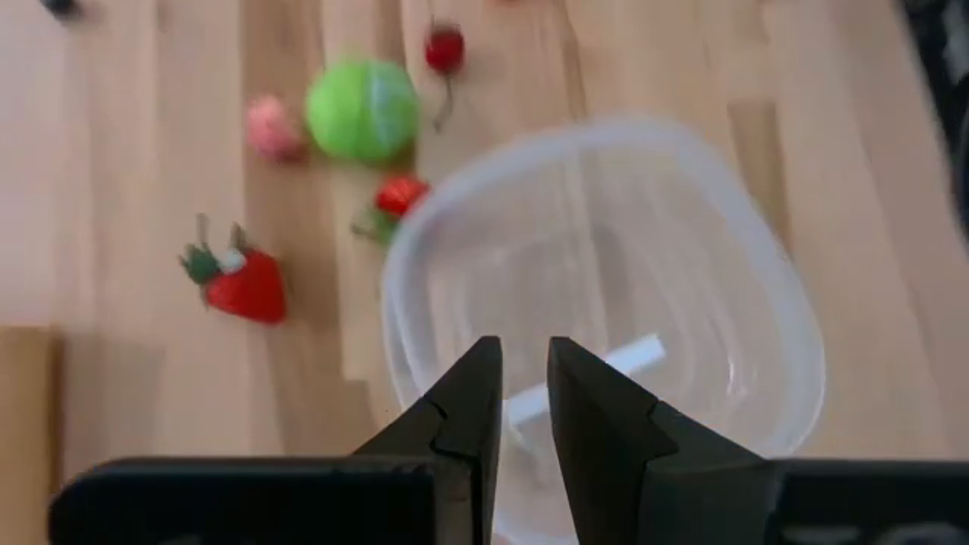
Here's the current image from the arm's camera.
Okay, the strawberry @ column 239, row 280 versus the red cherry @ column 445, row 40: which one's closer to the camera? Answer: The strawberry
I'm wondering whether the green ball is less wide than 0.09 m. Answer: Yep
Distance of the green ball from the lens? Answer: Approximately 0.223 m
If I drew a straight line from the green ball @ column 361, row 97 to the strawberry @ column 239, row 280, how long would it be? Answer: Approximately 0.099 m
